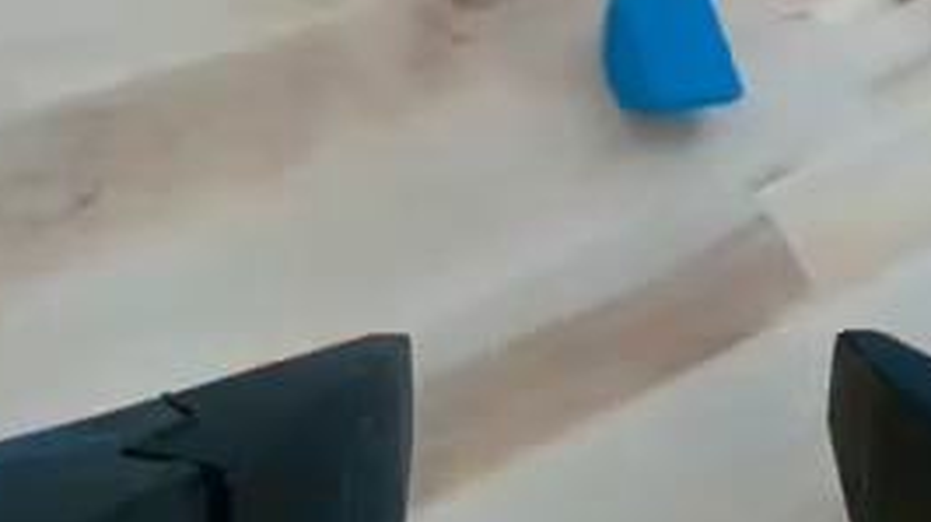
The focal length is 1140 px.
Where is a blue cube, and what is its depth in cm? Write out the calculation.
Pixel: (673, 47)
Edges: (600, 49), (729, 49)
Size in pixels = 729 - 600 = 129 px
Actual size ≈ 3.8 cm
Depth = focal length × actual size / size in pixels = 1140 × 3.8 / 129 = 33.6 cm
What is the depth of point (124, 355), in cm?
26.3
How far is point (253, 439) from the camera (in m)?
0.074
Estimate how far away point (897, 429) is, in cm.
8.9
